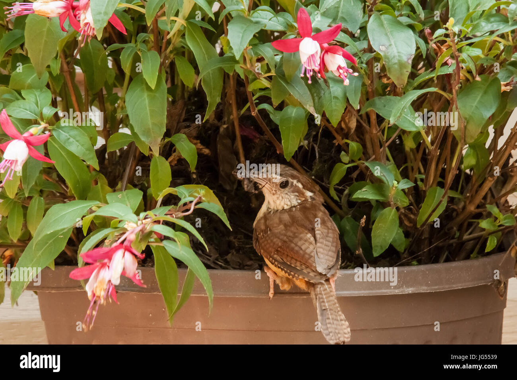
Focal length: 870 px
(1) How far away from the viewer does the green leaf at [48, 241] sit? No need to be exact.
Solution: 55 centimetres
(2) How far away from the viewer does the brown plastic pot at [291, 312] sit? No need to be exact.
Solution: 63 centimetres
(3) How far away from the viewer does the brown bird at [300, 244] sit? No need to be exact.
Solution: 62 centimetres
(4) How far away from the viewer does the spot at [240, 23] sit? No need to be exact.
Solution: 52 centimetres
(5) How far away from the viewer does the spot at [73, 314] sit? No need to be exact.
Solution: 65 centimetres
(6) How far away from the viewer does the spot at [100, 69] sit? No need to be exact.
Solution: 63 centimetres
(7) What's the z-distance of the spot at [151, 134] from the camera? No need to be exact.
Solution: 55 centimetres
